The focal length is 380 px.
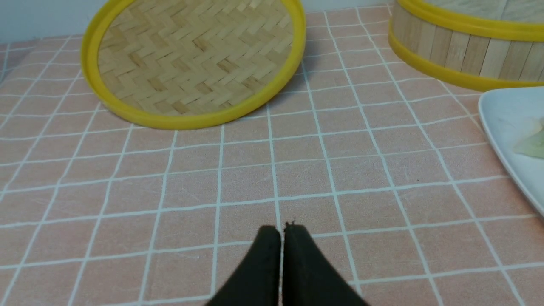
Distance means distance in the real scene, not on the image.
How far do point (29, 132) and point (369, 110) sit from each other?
0.35m

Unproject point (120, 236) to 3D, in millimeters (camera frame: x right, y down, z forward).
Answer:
(-117, 60, 294)

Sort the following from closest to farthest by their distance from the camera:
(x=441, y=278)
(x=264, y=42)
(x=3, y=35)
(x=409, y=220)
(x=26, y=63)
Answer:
(x=441, y=278)
(x=409, y=220)
(x=264, y=42)
(x=26, y=63)
(x=3, y=35)

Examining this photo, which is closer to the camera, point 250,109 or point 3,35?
point 250,109

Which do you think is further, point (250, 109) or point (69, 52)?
point (69, 52)

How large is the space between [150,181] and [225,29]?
233 millimetres

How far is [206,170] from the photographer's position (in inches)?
13.54

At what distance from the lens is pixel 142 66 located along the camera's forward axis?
44.2 centimetres

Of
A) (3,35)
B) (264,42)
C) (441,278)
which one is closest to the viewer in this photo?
(441,278)

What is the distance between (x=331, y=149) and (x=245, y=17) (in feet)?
0.74

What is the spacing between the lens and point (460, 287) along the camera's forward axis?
9.78 inches

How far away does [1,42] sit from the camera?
57.2cm

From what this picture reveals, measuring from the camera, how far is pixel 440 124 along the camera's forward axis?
0.37 meters

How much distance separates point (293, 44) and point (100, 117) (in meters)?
0.23

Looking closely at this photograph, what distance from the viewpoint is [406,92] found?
1.359 feet

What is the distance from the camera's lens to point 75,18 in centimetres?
56.3

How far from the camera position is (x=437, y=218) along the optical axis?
0.29 metres

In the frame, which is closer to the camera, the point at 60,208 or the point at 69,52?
the point at 60,208

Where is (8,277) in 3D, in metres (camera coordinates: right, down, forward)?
(-0.188, 0.085, 0.272)

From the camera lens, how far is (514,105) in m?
0.36

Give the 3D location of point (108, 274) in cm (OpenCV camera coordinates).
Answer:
(-11.6, 8.2, 27.0)

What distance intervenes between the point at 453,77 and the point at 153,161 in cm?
32.3

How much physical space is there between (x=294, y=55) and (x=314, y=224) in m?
0.21
